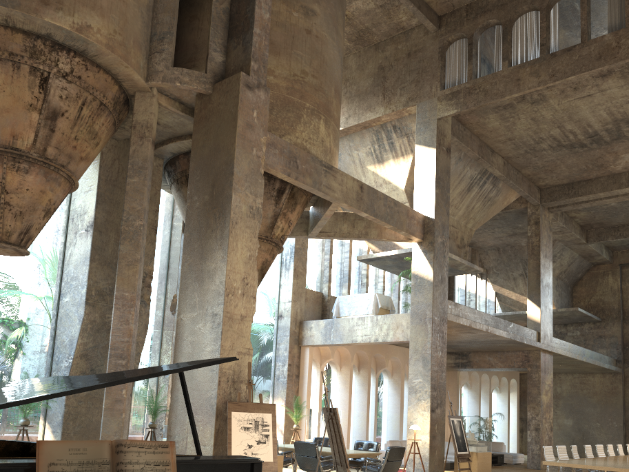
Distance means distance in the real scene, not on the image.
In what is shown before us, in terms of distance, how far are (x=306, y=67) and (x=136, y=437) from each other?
33.7 meters

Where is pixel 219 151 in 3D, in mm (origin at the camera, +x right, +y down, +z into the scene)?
(-1446, -1256, 9497)

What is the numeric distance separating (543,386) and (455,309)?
616 cm

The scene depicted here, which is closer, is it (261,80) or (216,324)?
(216,324)

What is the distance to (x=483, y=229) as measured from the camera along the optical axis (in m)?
23.8

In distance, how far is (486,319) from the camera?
16.9m

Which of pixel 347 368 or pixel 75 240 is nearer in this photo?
pixel 75 240

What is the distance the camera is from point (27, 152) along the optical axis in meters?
8.97

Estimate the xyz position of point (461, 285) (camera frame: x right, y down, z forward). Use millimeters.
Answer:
(6175, 2088, 25428)

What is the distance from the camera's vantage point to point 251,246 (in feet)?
30.1

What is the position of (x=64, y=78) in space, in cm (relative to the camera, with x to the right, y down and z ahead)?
(-356, -221, 906)

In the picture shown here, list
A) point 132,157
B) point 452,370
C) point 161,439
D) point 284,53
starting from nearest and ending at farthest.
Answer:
point 132,157 < point 284,53 < point 161,439 < point 452,370

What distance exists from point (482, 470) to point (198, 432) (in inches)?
318

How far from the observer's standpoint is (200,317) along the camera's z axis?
8864 mm

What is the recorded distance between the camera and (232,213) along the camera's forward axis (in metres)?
8.99

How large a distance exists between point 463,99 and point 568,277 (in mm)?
15435

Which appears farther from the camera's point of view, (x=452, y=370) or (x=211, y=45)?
(x=452, y=370)

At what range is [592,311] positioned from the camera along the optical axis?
27504 mm

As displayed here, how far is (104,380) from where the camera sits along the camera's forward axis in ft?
5.88

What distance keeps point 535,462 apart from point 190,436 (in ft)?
46.5

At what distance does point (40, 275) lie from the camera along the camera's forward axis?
45.6m

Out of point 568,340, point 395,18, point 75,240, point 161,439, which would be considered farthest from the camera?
point 568,340

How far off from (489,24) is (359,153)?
4.69 meters
